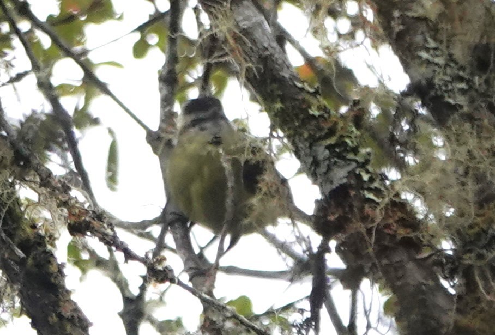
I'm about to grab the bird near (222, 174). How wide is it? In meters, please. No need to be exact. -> ~0.07m
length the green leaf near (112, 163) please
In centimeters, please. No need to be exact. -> ~4cm
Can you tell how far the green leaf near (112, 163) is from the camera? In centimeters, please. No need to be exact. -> ~73cm
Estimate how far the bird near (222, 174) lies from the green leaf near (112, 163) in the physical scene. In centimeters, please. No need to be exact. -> ~8cm
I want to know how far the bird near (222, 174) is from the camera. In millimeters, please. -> ~783mm
